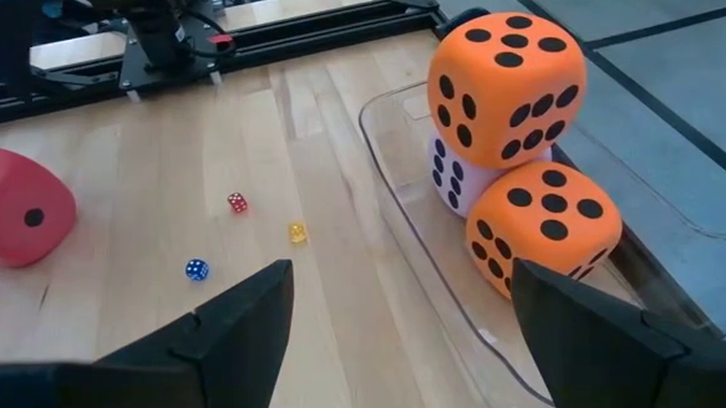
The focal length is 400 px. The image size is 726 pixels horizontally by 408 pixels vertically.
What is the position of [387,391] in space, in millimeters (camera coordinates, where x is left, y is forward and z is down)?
(-18, 287, 134)

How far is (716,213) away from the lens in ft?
4.346

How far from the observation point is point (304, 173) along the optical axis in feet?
1.396

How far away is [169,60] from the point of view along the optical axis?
525 mm

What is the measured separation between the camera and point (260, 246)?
373 mm

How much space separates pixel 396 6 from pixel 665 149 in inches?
56.62

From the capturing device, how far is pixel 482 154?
278 millimetres

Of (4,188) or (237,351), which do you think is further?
(4,188)

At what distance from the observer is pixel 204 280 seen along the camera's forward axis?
0.356 metres

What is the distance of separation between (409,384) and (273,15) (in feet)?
1.908

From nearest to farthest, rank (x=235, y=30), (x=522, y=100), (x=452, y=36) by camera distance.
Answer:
(x=522, y=100)
(x=452, y=36)
(x=235, y=30)

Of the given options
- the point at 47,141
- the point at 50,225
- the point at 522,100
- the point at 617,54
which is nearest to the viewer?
the point at 522,100

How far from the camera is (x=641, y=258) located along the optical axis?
0.321m

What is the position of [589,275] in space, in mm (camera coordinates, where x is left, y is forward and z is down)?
(-187, 327, 59)

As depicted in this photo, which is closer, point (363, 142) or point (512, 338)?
point (512, 338)

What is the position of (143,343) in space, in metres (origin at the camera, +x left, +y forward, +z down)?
(0.034, 0.063, 0.022)

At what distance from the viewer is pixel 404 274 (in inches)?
13.52

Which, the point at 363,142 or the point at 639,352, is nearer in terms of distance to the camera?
the point at 639,352

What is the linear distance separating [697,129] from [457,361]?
1.828 metres

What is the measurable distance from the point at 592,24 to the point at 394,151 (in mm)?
2197

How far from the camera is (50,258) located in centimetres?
38.4

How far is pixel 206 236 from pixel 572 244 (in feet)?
1.021

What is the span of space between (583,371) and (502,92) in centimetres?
19.8
